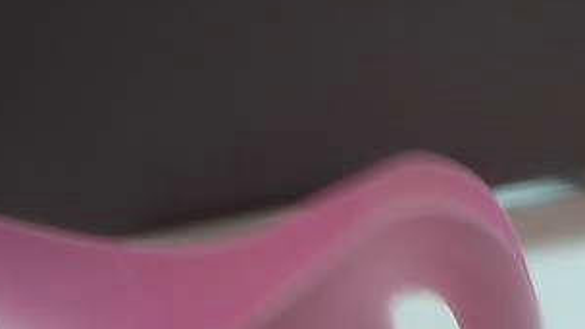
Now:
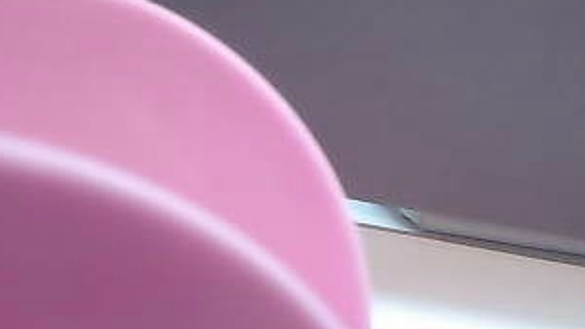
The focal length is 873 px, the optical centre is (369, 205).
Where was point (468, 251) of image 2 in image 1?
out of view
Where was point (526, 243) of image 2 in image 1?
out of view
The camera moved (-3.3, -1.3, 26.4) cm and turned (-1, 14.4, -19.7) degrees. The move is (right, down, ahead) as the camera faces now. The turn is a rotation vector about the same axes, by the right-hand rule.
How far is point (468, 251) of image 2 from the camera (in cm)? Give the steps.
Match in image 1: out of view, so can't triangulate
Depth by eye ≈ 58.3 cm
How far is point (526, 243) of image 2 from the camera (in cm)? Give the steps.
Match in image 1: out of view, so can't triangulate
Depth by eye ≈ 58.9 cm
